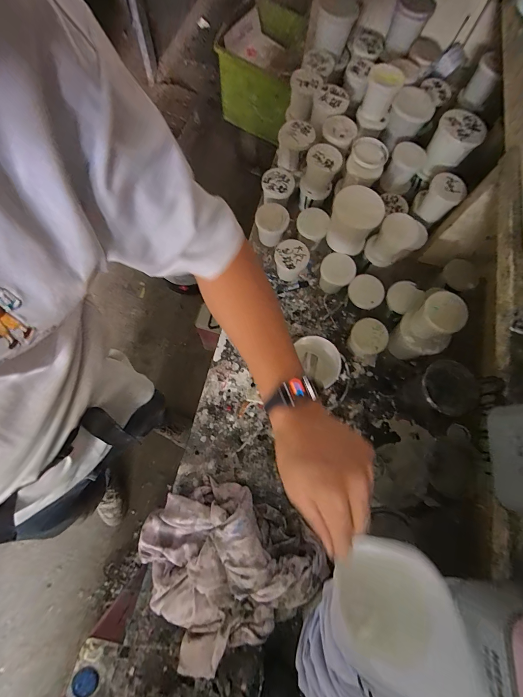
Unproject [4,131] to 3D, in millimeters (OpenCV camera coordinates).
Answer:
(-135, -114, 157)

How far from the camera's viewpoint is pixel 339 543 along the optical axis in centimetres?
26.9

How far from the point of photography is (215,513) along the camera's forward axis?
498 mm

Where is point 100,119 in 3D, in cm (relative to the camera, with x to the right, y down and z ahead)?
(-10.2, -14.5, 18.9)

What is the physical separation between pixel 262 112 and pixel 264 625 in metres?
1.485

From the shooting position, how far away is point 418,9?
0.713m

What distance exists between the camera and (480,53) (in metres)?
0.772

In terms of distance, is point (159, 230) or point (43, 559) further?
point (43, 559)

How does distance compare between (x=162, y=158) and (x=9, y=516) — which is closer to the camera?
(x=162, y=158)

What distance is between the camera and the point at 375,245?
1.972ft

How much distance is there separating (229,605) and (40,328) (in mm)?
488

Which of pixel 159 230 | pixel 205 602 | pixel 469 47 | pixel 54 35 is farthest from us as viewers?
pixel 469 47

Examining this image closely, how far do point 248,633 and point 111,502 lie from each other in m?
0.855

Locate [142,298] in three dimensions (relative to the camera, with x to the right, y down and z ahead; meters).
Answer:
(-0.555, -0.236, 1.394)

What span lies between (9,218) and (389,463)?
650mm

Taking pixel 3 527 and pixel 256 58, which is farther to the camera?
pixel 256 58

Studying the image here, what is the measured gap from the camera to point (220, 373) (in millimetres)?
633

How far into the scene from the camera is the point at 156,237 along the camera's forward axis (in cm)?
27.1

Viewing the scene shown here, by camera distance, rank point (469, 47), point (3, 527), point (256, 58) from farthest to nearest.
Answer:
point (256, 58), point (469, 47), point (3, 527)

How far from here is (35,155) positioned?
167 mm

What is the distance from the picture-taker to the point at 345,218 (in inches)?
21.31

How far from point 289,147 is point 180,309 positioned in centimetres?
90.7

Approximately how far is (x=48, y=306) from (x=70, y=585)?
1.347 metres
